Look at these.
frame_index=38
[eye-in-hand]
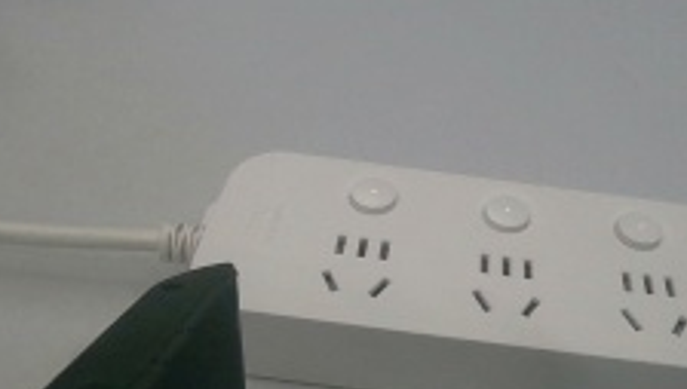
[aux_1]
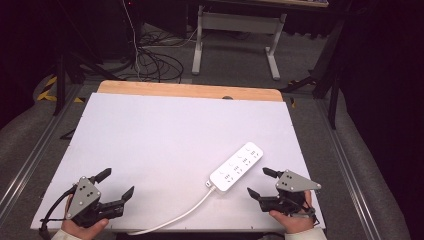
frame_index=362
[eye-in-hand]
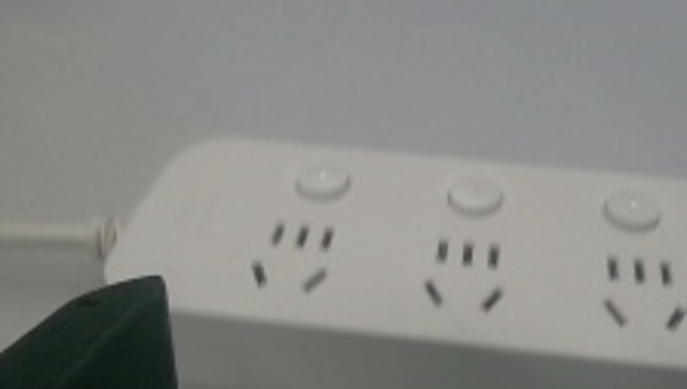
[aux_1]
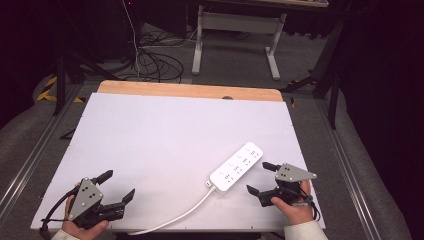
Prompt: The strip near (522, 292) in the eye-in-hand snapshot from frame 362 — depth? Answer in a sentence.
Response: Measured from the camera, the strip near (522, 292) in the eye-in-hand snapshot from frame 362 is 150 mm away.

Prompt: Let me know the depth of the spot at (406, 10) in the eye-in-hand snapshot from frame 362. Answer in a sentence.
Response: Looking through the camera, the spot at (406, 10) in the eye-in-hand snapshot from frame 362 is about 341 mm away.

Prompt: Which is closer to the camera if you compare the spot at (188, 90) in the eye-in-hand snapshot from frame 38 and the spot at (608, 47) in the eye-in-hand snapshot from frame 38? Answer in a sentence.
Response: When the spot at (188, 90) in the eye-in-hand snapshot from frame 38 and the spot at (608, 47) in the eye-in-hand snapshot from frame 38 are compared by distance to the camera, the closer is the spot at (188, 90) in the eye-in-hand snapshot from frame 38.

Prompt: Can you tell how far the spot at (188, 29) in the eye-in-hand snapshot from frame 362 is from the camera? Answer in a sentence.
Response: The photo places the spot at (188, 29) in the eye-in-hand snapshot from frame 362 at a depth of 331 mm.

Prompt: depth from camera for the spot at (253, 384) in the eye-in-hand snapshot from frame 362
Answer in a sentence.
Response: Along the camera's viewing axis, the spot at (253, 384) in the eye-in-hand snapshot from frame 362 is 164 mm out.

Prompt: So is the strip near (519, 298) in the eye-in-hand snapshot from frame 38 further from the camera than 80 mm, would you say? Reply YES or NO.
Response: YES

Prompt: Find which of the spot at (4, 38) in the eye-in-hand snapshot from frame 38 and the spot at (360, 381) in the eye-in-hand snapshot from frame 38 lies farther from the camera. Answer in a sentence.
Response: Of the spot at (4, 38) in the eye-in-hand snapshot from frame 38 and the spot at (360, 381) in the eye-in-hand snapshot from frame 38, the more distant from the viewpoint is the spot at (4, 38) in the eye-in-hand snapshot from frame 38.

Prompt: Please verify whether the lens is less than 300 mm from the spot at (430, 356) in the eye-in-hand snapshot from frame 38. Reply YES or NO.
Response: YES

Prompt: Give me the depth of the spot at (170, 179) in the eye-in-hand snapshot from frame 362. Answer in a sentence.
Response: Along the camera's viewing axis, the spot at (170, 179) in the eye-in-hand snapshot from frame 362 is 190 mm out.

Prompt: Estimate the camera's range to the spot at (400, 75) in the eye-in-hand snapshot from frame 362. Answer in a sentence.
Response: The photo places the spot at (400, 75) in the eye-in-hand snapshot from frame 362 at a depth of 293 mm.

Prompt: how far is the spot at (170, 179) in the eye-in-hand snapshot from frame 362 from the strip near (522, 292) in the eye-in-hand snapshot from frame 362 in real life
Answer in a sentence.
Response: The strip near (522, 292) in the eye-in-hand snapshot from frame 362 and the spot at (170, 179) in the eye-in-hand snapshot from frame 362 are 101 mm apart.

